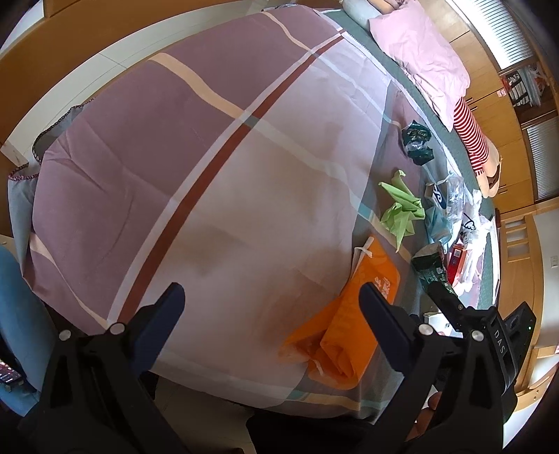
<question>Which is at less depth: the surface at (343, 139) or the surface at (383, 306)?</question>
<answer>the surface at (383, 306)</answer>
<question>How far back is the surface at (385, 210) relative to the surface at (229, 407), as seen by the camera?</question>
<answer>4.4 inches</answer>
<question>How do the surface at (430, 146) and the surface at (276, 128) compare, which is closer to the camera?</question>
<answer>the surface at (276, 128)</answer>
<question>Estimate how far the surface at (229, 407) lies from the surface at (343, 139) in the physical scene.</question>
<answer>11.3 inches</answer>
